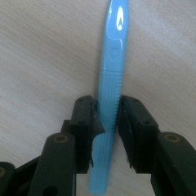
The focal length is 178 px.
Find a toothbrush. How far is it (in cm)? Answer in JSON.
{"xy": [115, 53], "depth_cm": 10.4}
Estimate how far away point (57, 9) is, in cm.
10.0
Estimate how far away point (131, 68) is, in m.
0.112
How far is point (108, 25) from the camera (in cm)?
10.0
